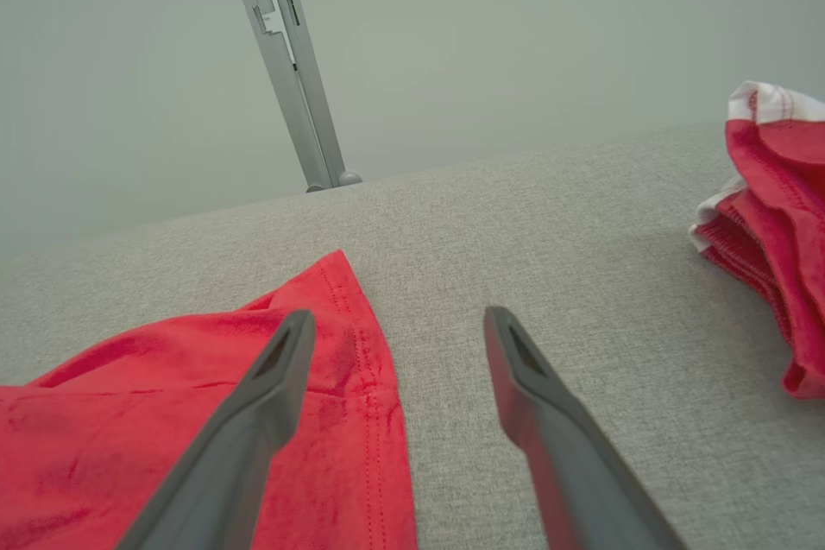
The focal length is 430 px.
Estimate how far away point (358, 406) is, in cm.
19.8
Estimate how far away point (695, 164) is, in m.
0.32
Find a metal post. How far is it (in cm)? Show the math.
Position in the image: (288, 82)
Endpoints: (274, 88), (319, 72)
Apparent size = sqrt((319 - 274)**2 + (88 - 72)**2) = 48 px
True size ~ 7.3 cm
Distance = focal length * true size / apparent size = 430 * 7.3 / 48 = 65.4 cm
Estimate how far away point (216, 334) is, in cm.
21.4
